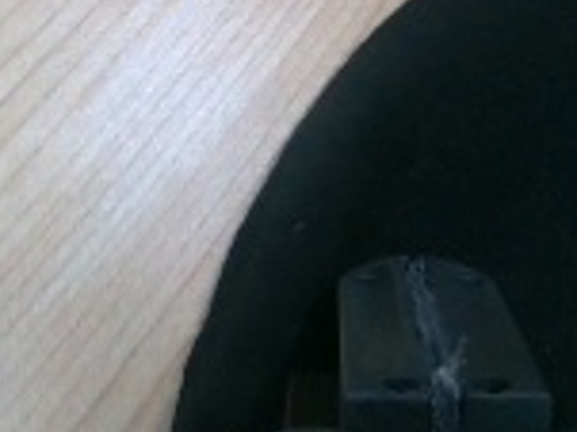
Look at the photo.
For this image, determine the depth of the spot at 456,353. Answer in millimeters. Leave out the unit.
81
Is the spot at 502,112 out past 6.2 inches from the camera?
No.
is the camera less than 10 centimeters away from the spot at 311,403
Yes.
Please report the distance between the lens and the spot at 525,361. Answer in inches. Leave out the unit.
3.1
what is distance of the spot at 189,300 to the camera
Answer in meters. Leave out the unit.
0.114
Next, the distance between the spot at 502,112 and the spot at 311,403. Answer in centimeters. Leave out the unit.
5.7
